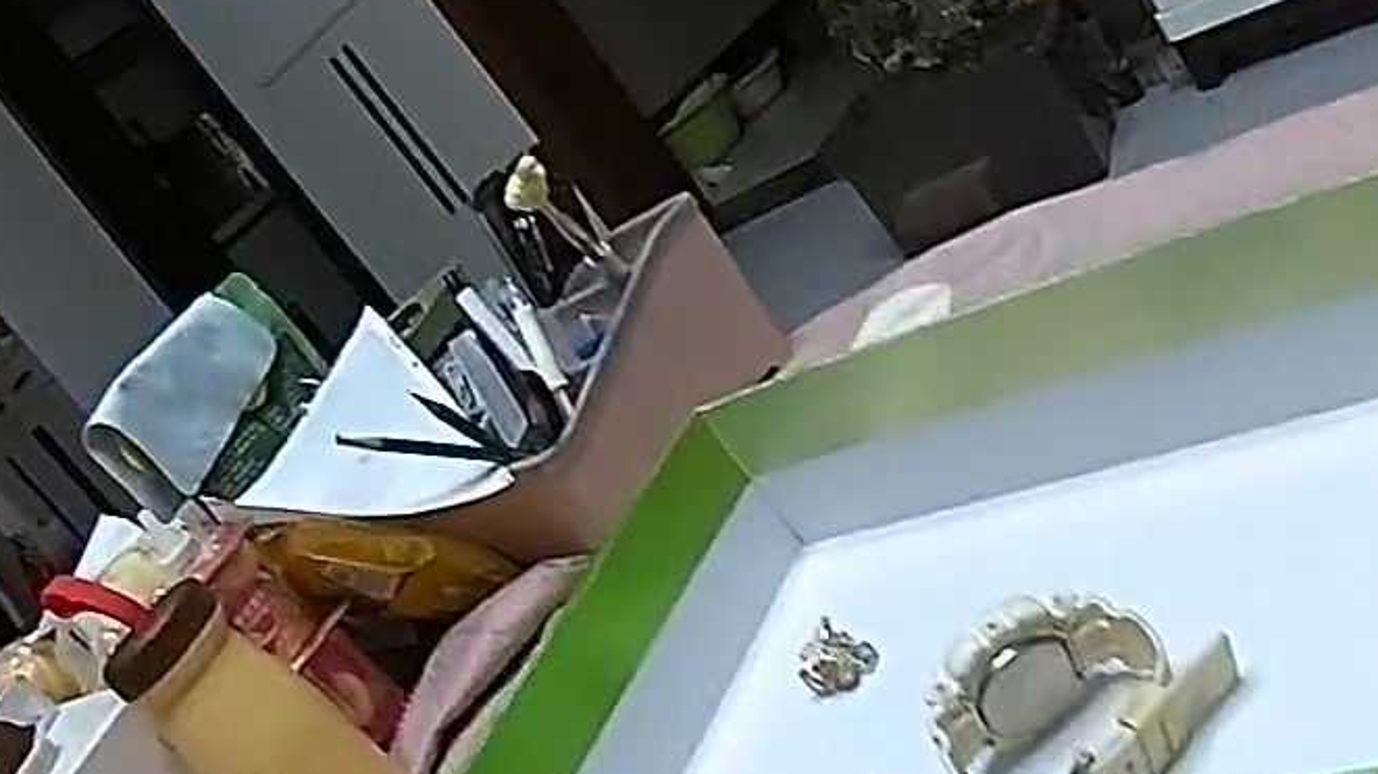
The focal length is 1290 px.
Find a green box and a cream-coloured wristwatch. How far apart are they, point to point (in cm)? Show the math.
Green box: pixel (1247, 433), depth ≈ 38.7 cm
Cream-coloured wristwatch: pixel (1027, 666), depth ≈ 32.8 cm
Difference across the image ≈ 10.5 cm
Depth difference = 38.7 − 32.8 = 5.9 cm
Distance = √(difference across the image² + depth difference²) = √(10.5² + 5.9²) = 12.0 cm
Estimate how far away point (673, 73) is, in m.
3.27
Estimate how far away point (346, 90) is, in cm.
282.2
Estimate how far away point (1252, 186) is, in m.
0.51
